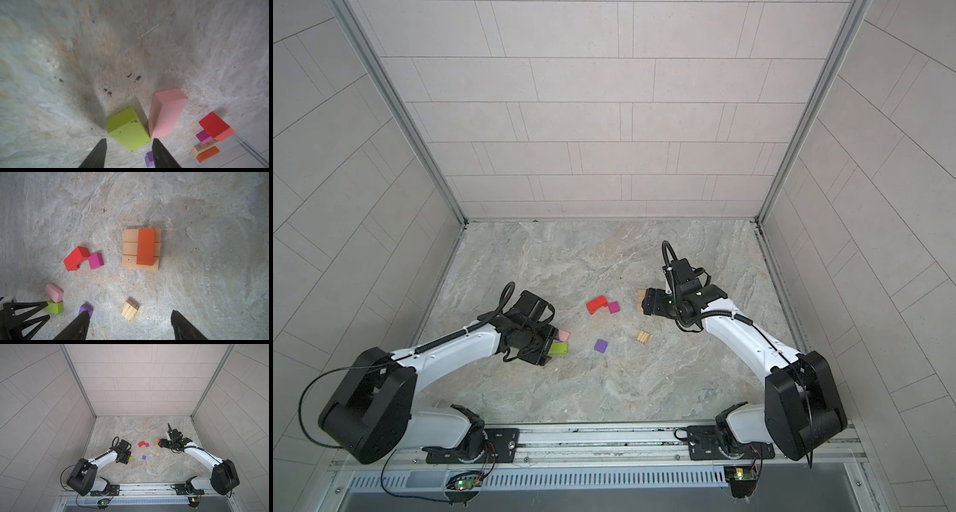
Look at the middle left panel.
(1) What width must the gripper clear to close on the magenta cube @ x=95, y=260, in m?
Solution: 0.033 m
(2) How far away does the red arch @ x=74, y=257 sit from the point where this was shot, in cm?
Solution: 22.7 cm
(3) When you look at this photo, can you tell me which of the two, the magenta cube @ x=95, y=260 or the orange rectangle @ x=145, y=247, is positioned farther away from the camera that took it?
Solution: the magenta cube
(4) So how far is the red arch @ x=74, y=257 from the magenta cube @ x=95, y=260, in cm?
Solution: 5.3 cm
